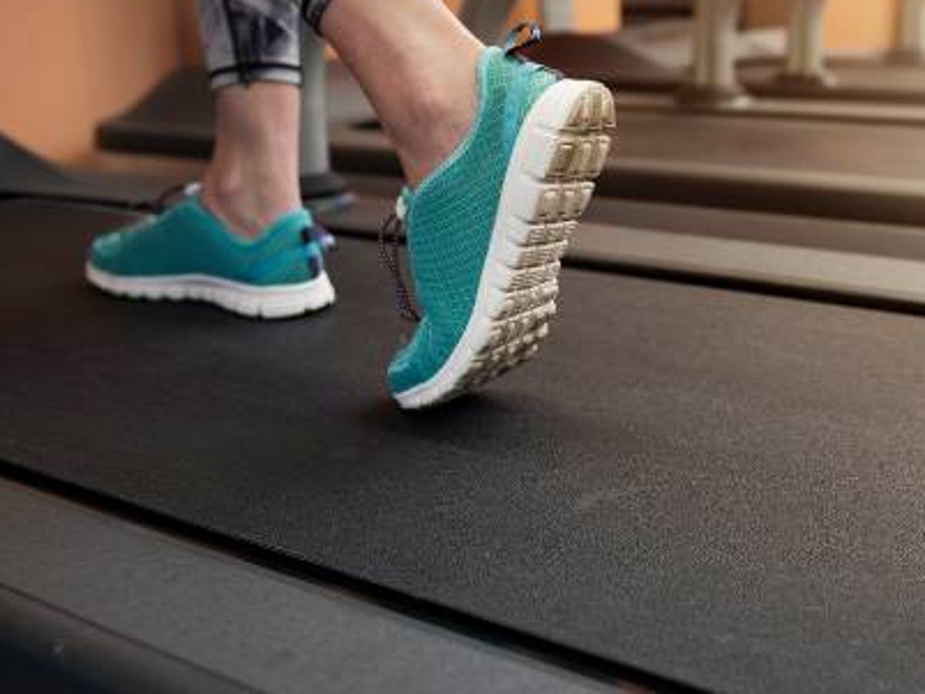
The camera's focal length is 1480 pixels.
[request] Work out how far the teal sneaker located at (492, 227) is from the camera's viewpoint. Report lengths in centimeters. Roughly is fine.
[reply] 97 centimeters
